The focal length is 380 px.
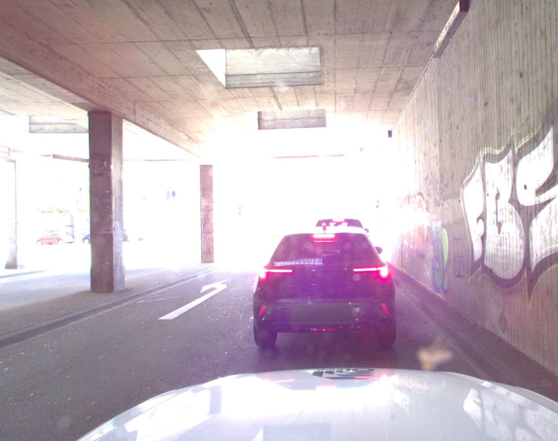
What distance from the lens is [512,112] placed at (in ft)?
13.0

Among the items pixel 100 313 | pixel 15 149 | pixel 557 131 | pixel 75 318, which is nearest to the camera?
pixel 557 131

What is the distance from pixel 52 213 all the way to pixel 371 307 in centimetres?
5603

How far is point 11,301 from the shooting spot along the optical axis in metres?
9.38

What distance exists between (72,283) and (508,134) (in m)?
12.0

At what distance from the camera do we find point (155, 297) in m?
8.92

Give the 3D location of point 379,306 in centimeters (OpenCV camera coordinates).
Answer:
(121, 100, 433)

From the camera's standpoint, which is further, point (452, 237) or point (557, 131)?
point (452, 237)

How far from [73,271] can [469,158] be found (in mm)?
15876

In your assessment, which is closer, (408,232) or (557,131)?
(557,131)

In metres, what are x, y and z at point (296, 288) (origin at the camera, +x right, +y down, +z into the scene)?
(0.24, 0.78, 4.39)

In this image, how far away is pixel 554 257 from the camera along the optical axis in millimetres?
3193

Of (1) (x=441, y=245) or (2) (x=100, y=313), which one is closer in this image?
(1) (x=441, y=245)

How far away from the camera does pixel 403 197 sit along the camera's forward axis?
11045mm

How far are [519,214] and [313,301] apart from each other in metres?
2.52

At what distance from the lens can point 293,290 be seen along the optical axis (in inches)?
173

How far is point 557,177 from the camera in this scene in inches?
123

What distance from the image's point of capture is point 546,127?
326 cm

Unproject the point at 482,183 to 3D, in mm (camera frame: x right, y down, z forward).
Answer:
(2851, -517, 4881)

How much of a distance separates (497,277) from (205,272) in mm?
10227

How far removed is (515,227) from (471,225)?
56.3 inches

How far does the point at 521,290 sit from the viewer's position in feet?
12.6

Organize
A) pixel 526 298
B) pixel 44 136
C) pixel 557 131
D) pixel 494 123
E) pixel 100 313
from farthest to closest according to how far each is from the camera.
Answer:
pixel 44 136
pixel 100 313
pixel 494 123
pixel 526 298
pixel 557 131
